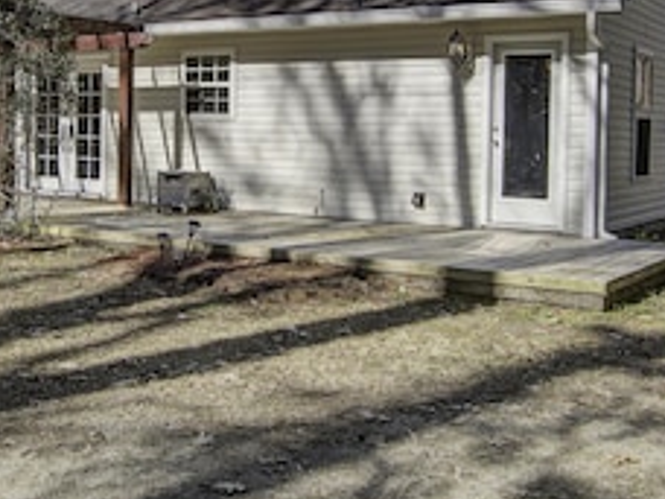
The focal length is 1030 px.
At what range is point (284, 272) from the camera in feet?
28.0

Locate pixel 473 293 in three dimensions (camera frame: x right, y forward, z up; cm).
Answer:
(106, 813, -31)

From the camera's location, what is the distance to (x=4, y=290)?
25.3ft

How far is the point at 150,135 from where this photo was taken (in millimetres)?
12848

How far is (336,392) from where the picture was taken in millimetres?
5542

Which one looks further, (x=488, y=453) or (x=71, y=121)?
(x=71, y=121)

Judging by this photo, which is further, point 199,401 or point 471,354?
point 471,354

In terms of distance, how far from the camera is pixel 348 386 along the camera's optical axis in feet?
18.6

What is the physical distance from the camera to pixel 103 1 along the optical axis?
44.5 ft

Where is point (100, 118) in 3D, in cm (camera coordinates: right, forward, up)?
(-305, 1321, 172)

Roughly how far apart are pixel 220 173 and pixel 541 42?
13.5ft

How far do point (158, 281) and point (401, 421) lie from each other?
361 cm

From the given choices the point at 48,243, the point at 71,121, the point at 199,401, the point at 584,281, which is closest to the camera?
the point at 199,401

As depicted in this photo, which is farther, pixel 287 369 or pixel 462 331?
pixel 462 331

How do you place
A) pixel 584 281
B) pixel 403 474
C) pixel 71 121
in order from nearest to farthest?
pixel 403 474 < pixel 584 281 < pixel 71 121

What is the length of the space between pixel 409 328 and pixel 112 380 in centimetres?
235

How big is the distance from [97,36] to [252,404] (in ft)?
23.0

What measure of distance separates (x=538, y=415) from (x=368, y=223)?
6187 millimetres

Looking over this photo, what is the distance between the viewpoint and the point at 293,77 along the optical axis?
11692mm

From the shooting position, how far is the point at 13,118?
32.0 ft

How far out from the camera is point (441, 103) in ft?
35.7

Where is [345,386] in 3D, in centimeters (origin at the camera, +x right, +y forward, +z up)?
(5, 567, -72)

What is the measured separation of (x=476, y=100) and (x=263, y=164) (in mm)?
2683
